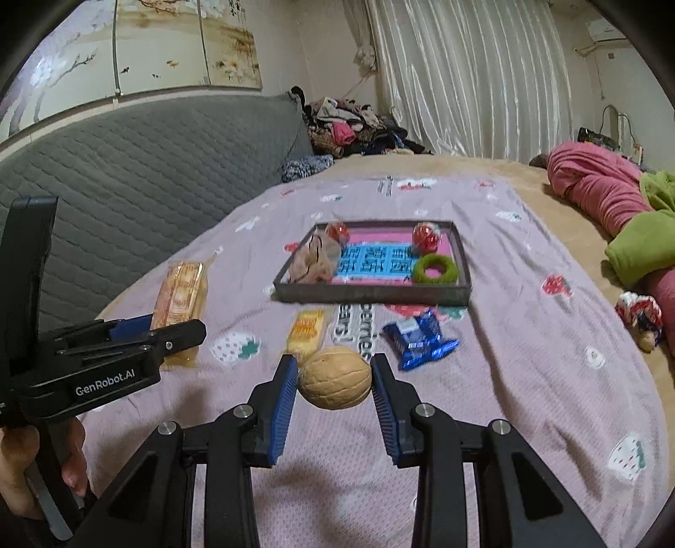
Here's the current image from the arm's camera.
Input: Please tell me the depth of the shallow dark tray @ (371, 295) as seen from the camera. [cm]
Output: 37.2 centimetres
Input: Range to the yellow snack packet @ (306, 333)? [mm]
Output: 301 millimetres
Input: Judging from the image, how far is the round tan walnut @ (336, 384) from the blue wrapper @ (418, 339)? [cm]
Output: 18.9 centimetres
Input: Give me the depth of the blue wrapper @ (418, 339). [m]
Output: 0.267 metres
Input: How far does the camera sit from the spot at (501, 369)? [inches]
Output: 8.6 inches
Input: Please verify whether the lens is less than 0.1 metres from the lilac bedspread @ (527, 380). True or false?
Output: false
